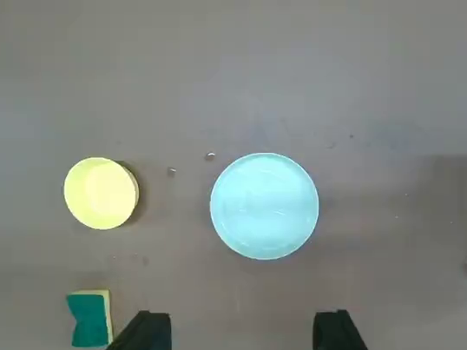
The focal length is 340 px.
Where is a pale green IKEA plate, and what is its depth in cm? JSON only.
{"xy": [264, 204], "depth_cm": 58.4}
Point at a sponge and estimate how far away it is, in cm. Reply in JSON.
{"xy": [88, 304], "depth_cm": 59.8}
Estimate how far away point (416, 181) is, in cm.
57.0
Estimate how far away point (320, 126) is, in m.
0.558
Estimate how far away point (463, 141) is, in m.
0.555
